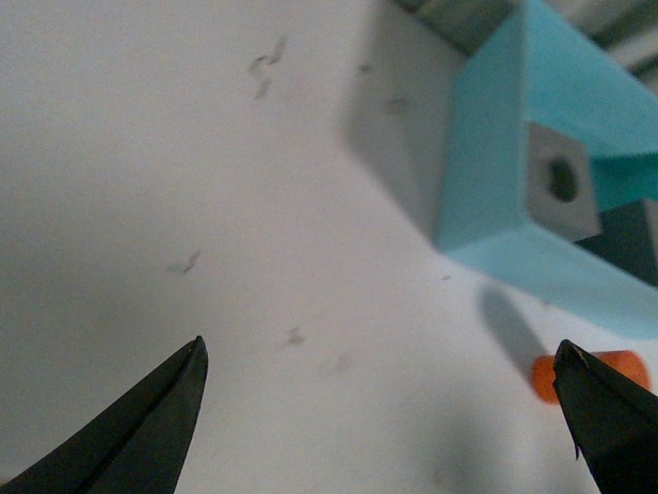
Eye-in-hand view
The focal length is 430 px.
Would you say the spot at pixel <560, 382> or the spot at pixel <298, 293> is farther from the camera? the spot at pixel <298, 293>
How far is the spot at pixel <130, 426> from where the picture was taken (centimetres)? ~7.1 centimetres
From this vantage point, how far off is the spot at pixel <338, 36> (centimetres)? ~40.3 centimetres
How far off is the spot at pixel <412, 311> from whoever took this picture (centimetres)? ~35.5 centimetres
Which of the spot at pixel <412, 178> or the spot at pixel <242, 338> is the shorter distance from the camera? the spot at pixel <242, 338>
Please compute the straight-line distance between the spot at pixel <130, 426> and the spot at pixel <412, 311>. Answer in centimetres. ~30.3 centimetres
